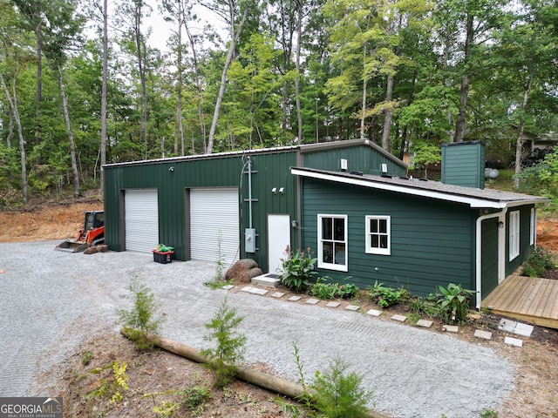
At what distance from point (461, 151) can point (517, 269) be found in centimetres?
381

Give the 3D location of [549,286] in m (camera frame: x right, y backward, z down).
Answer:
(6.25, -7.23, 1.80)

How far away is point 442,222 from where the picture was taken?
6070 mm

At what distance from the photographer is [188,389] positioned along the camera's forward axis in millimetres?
3646

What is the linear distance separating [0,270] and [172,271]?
5454 mm

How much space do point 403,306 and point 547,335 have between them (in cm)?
221

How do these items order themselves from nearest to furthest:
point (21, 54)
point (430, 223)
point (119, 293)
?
1. point (430, 223)
2. point (119, 293)
3. point (21, 54)

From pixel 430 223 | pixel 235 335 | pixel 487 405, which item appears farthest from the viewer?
pixel 430 223

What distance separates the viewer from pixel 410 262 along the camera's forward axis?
6.48 metres

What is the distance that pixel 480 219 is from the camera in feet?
18.9

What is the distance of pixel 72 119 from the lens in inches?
869

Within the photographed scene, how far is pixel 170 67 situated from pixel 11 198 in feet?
44.4

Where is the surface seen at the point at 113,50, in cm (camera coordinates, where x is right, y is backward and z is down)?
(-1206, -2286, -1162)

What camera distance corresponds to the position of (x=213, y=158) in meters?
10.1

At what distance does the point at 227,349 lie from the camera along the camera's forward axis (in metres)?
3.70

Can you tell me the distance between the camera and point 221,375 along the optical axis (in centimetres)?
368

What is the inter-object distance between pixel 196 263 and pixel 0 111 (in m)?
22.8

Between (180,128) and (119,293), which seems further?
(180,128)

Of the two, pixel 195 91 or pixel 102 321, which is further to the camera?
pixel 195 91

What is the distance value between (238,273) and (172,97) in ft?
70.8

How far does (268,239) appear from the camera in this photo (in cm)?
882

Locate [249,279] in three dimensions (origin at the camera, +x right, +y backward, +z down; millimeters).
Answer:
(-765, -8203, 1862)
